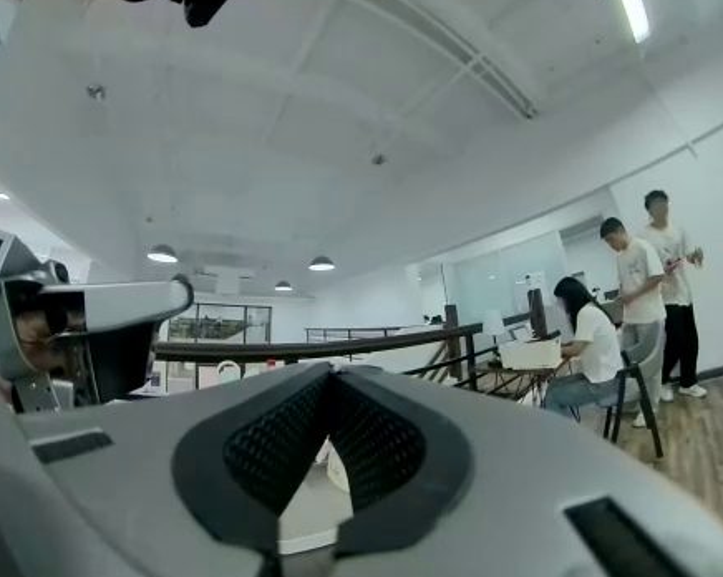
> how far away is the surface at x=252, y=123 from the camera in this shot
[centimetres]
260.2 cm.
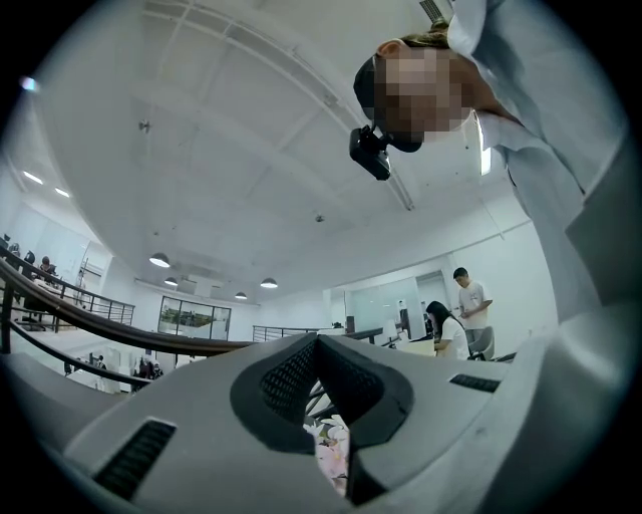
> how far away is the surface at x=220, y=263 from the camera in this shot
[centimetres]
567.8 cm.
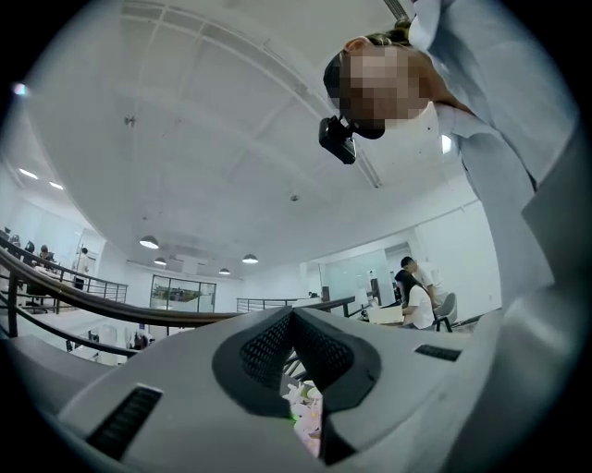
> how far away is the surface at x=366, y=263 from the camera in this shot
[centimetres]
484.8 cm.
